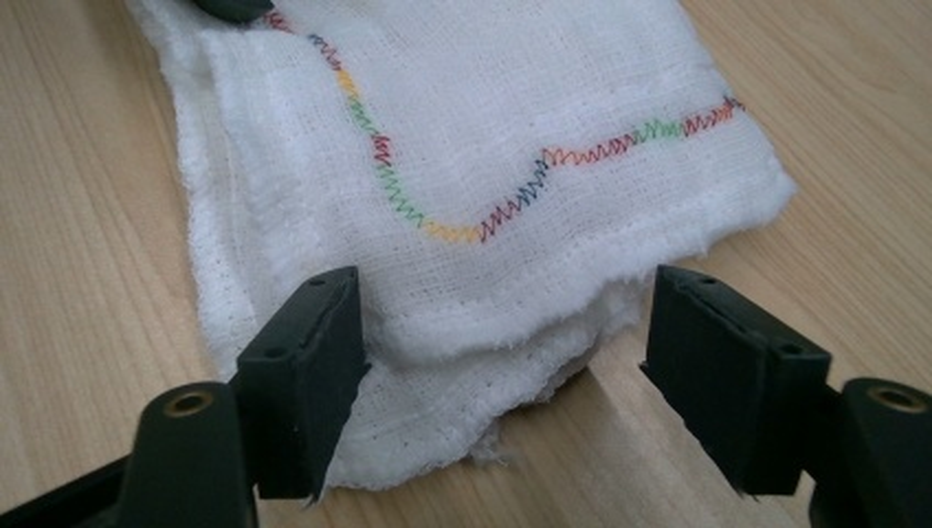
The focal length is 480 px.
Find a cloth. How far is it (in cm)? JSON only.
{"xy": [495, 148], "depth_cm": 10.8}
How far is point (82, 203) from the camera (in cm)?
12.2
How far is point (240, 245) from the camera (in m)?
0.107
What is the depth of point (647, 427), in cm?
11.5
